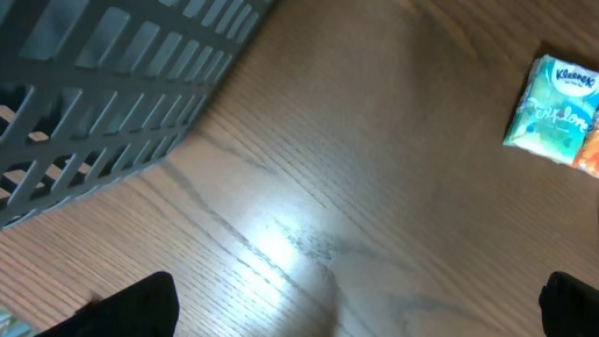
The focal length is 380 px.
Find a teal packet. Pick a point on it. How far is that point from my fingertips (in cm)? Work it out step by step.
Where the fingertips would meet: at (352, 295), depth ≈ 9.5 cm
Teal packet: at (553, 120), depth ≈ 28.8 cm
Ahead = object depth - fingertip depth = 28.8 - 9.5 = 19.3 cm
Right of the fingertips ≈ 15.2 cm
Down from the fingertips ≈ -6.6 cm
Distance = √(ahead² + right² + down²) = √(19.3² + 15.2² + (-6.6)²) = 25.4 cm
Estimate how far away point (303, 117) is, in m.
0.330
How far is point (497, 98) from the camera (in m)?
0.319
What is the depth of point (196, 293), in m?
0.351
